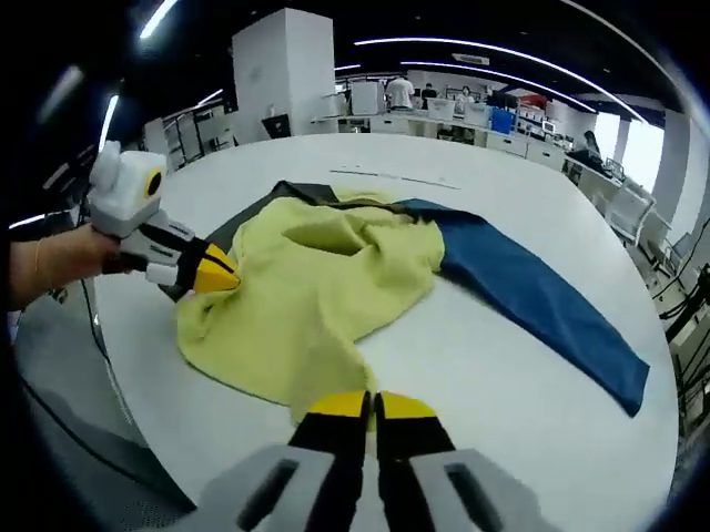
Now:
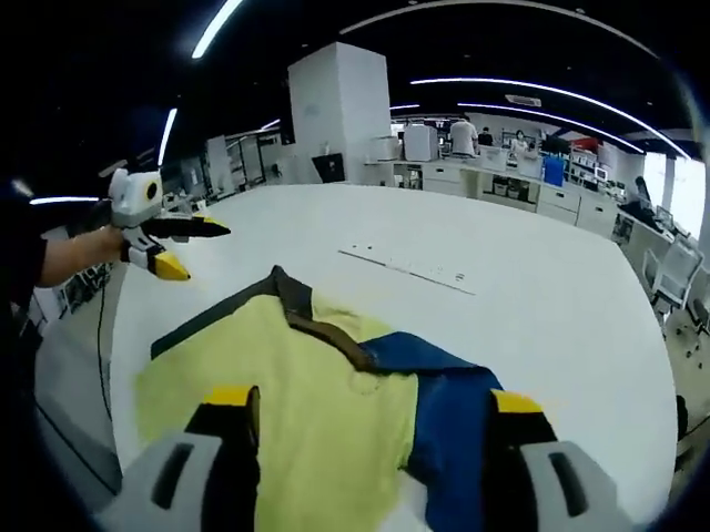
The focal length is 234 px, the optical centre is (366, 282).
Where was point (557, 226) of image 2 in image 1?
[508, 156]
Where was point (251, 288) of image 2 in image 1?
[259, 201]
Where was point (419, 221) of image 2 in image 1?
[391, 149]
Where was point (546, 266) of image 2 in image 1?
[505, 175]
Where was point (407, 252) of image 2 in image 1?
[392, 165]
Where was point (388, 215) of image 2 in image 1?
[362, 147]
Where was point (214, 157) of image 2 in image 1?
[152, 142]
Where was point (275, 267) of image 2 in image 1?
[281, 182]
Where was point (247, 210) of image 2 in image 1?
[212, 166]
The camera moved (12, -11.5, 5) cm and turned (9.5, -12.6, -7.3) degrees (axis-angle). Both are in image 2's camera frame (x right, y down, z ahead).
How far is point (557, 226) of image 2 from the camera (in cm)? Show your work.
Match in image 1: (508, 156)
Lens distortion: too large to triangulate
Depth ~ 55.2 cm
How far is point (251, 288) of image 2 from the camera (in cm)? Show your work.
Match in image 1: (259, 201)
Lens distortion: too large to triangulate
Depth ~ 39.5 cm
